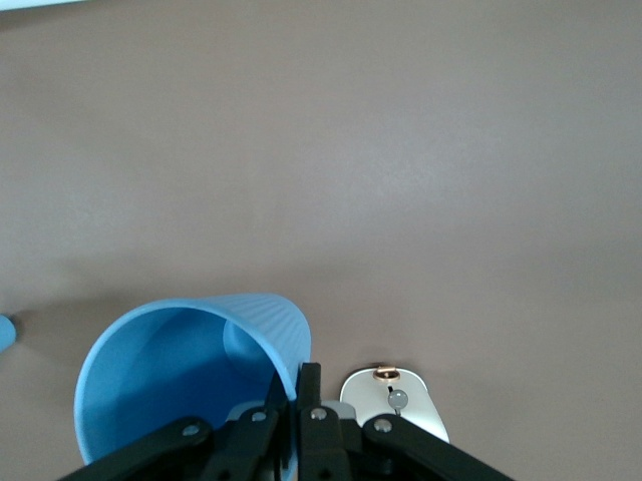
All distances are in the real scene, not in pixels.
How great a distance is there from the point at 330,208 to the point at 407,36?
277 millimetres

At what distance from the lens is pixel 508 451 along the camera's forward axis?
61.3 centimetres

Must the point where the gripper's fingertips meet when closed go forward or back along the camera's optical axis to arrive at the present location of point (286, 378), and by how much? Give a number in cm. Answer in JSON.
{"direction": "back", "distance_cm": 3.2}

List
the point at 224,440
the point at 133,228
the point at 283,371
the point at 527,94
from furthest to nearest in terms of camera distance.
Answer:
the point at 133,228 → the point at 527,94 → the point at 283,371 → the point at 224,440

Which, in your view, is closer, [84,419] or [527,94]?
[84,419]

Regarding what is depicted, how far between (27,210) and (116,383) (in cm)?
61.3

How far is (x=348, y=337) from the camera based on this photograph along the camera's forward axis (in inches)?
23.96

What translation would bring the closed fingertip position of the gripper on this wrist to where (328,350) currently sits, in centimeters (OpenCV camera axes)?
(1.9, 11.1, 44.8)

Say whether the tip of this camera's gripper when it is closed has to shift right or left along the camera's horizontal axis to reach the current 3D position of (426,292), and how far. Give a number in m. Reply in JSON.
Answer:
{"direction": "right", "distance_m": 0.170}

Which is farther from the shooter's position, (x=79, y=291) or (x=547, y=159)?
(x=79, y=291)

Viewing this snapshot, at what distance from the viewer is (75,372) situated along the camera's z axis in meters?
0.633

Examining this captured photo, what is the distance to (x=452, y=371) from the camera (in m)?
0.606

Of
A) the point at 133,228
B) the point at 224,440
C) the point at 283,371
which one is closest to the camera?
the point at 224,440

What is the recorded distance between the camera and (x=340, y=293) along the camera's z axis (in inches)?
23.75

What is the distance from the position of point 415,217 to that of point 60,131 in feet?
1.859

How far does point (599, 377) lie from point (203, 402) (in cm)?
64.8

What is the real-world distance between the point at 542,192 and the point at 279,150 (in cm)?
40.0

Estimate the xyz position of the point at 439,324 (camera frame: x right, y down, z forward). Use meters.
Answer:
(0.180, 0.127, 0.600)

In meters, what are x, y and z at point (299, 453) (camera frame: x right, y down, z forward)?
(-0.006, 0.053, 0.097)

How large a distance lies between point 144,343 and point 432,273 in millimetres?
493

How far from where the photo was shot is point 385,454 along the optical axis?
0.101m

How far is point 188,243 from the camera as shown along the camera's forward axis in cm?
60.7

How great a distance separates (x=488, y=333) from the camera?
1.963 ft

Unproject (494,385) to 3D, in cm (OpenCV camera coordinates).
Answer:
(26.7, 22.5, 60.5)

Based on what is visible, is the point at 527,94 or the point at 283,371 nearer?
the point at 283,371

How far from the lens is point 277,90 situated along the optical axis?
581 millimetres

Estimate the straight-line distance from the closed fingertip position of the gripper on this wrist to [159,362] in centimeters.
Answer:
6.5
